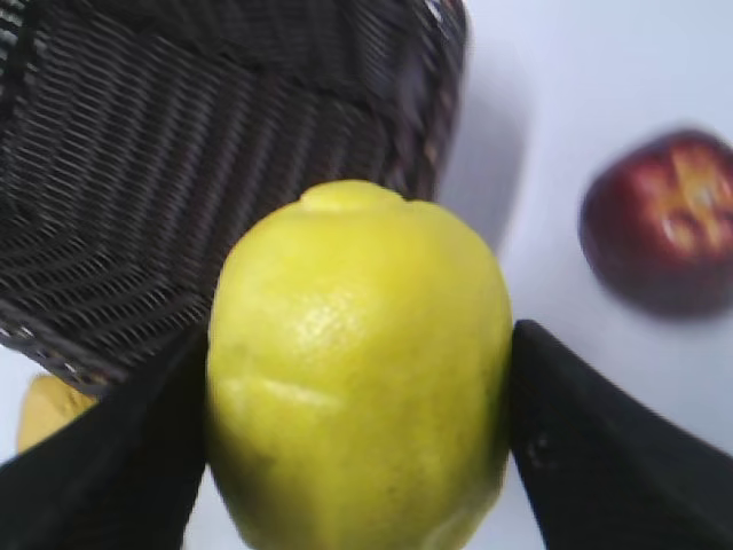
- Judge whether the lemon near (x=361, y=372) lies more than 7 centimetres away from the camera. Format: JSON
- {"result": true}
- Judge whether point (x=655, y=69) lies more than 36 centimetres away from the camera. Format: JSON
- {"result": false}
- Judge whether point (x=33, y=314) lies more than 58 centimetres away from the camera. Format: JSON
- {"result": false}
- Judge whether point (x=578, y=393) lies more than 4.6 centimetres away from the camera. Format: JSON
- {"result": true}
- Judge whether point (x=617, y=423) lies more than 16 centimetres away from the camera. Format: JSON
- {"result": false}
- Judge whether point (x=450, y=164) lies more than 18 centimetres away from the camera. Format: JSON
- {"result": true}
